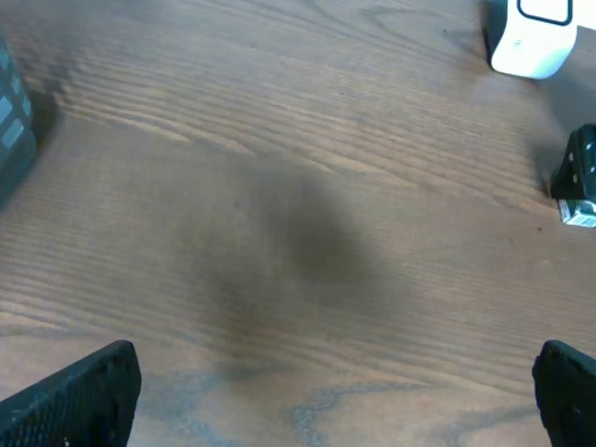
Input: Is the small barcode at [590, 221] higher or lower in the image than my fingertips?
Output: higher
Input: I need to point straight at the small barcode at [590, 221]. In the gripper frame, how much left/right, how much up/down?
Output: right: 10.2 in and down: 4.3 in
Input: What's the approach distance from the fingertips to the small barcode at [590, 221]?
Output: 11.7 in
